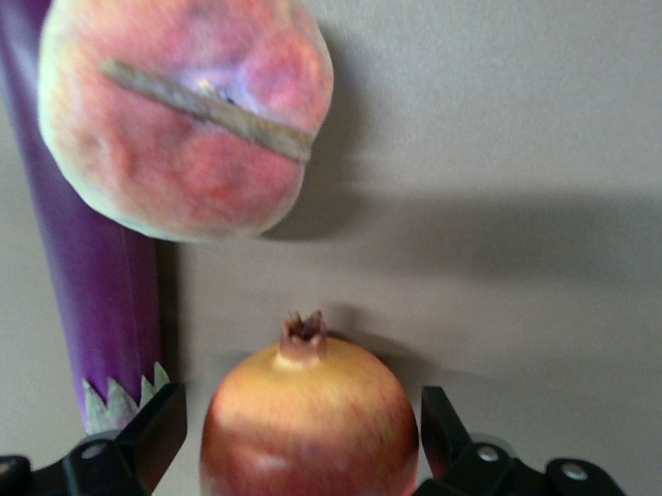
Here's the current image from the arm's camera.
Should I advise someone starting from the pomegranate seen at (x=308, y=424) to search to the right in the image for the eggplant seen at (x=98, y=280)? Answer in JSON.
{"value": "no"}
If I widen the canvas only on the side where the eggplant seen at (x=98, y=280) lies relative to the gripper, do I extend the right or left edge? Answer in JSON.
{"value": "left"}
